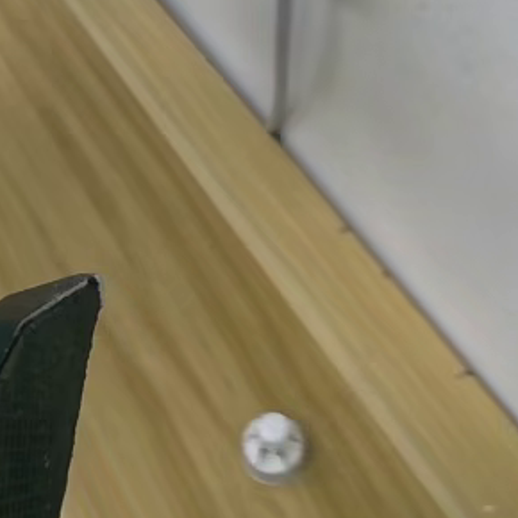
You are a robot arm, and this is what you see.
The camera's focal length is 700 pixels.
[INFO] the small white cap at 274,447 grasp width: 1.0 inches
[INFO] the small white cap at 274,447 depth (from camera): 11.4 inches
